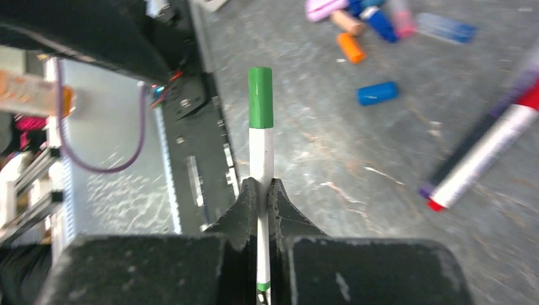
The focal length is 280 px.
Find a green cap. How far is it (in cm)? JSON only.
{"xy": [260, 98], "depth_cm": 13.5}
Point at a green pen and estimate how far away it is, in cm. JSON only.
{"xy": [260, 151], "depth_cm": 14.1}
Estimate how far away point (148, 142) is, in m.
0.45
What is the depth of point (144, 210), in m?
0.44
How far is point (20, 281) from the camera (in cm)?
69.9
